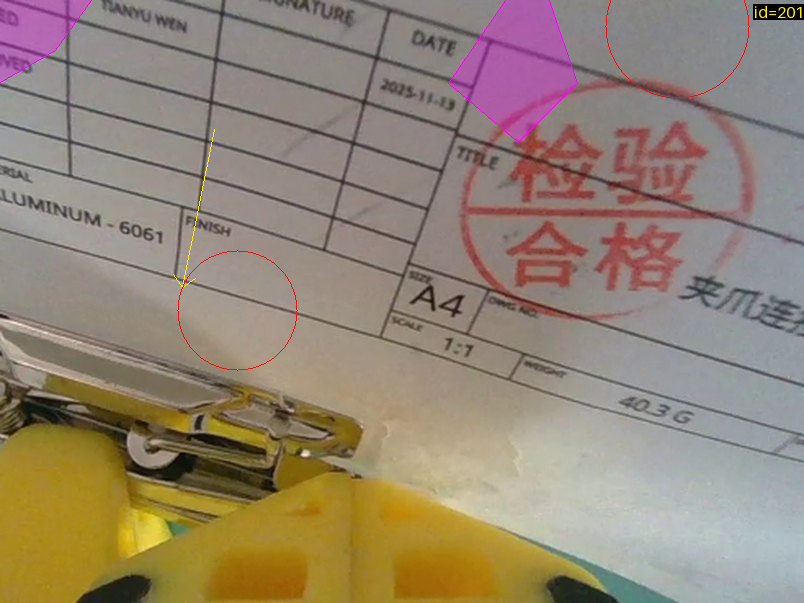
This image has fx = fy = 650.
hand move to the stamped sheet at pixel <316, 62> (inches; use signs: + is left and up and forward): 0.1, 2.5, -0.5
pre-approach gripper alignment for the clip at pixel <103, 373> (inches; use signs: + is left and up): 1.3, 0.9
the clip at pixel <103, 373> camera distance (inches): 3.3
